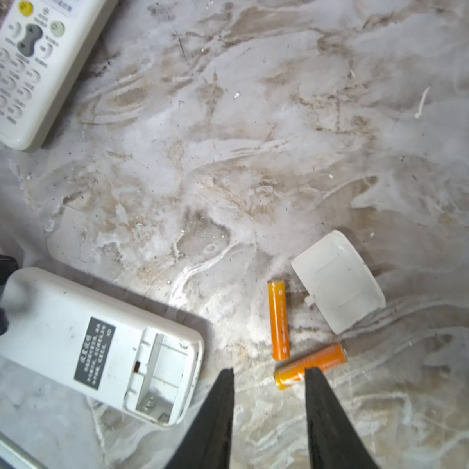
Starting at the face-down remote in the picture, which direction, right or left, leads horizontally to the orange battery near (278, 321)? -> right
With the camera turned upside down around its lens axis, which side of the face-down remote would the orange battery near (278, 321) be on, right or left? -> left
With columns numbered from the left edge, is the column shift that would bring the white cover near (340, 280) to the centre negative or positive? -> negative
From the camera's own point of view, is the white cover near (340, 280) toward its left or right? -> right
